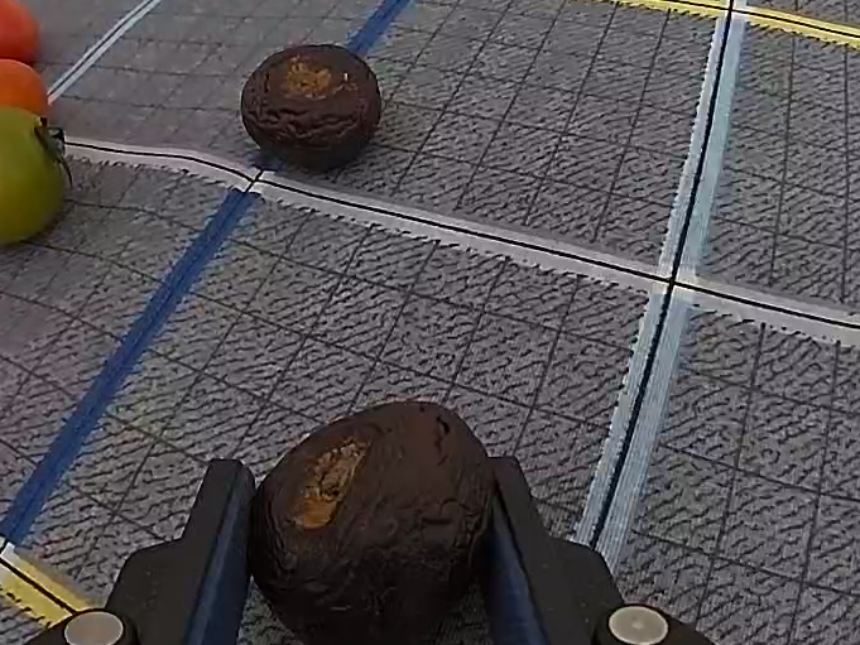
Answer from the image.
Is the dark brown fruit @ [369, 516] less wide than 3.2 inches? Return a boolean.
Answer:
True
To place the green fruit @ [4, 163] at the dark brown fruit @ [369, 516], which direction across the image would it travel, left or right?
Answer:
Right
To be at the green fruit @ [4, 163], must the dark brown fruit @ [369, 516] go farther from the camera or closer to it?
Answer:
Farther
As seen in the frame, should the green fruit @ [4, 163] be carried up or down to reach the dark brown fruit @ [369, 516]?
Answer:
Down
